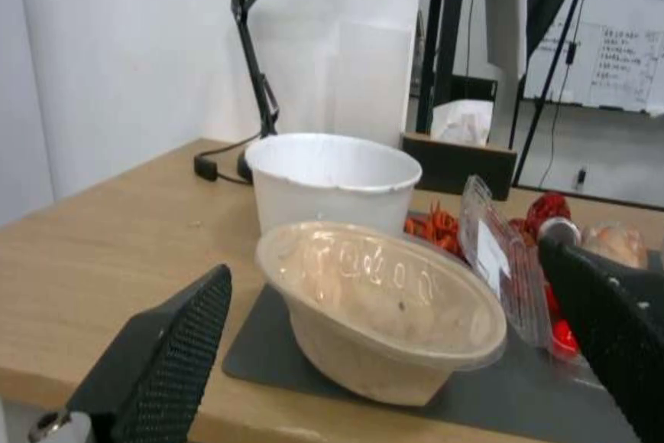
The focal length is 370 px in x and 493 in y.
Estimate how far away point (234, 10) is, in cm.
71.1
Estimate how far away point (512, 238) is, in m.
0.463
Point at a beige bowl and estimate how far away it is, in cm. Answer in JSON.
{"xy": [390, 316], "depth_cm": 32.3}
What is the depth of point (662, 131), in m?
2.560
